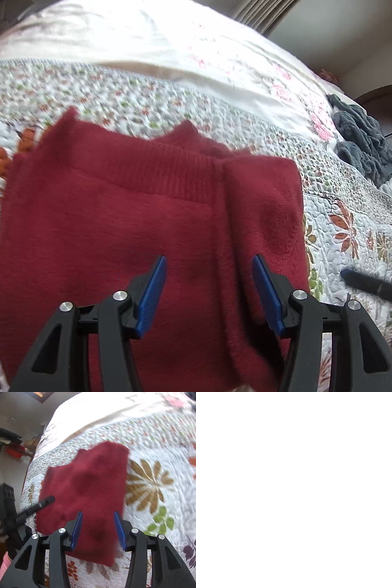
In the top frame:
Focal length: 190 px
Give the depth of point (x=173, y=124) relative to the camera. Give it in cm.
26.8cm

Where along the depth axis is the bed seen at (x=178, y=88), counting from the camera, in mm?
311mm

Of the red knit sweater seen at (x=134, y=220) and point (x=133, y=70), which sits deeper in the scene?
point (x=133, y=70)

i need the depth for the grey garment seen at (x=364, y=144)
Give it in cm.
61.3cm

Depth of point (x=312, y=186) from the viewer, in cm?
37.4cm

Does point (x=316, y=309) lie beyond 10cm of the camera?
no

